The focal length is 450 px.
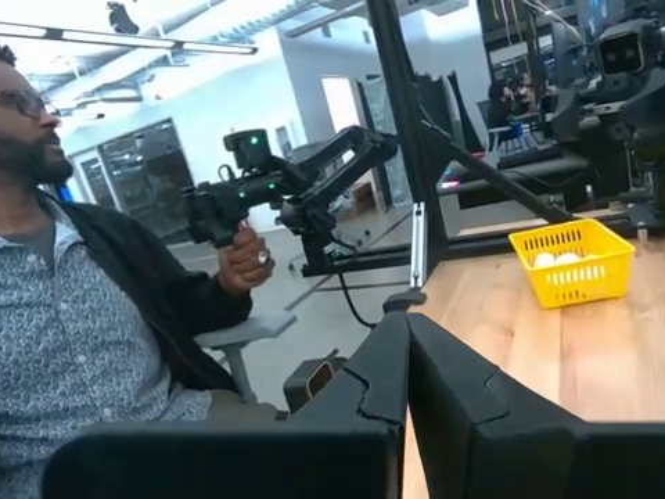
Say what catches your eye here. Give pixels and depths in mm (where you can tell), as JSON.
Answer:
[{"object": "yellow tray", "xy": [568, 264], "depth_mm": 475}, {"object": "hand controller", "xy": [240, 208], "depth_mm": 723}, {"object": "person", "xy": [53, 305]}]

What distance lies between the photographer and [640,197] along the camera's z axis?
69.6 centimetres

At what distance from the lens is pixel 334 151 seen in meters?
0.831

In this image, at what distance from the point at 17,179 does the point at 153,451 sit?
30.07 inches

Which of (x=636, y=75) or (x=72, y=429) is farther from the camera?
(x=72, y=429)

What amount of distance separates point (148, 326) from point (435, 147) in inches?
22.75

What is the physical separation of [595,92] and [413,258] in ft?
1.128

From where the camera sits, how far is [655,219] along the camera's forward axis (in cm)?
60.7

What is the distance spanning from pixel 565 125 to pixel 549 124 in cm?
1.9

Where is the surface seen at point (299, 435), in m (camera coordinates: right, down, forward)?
(-0.002, 0.014, 0.035)

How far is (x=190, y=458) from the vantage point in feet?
0.119

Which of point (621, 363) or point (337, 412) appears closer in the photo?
point (337, 412)

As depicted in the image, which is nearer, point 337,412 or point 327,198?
point 337,412

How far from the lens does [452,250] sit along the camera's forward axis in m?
0.769

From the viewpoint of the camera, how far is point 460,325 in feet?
1.734

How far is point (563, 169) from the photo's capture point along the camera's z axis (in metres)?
1.013

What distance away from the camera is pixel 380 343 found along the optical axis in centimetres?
8.6

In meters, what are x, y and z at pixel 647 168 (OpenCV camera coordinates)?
(0.451, -0.116, 0.604)
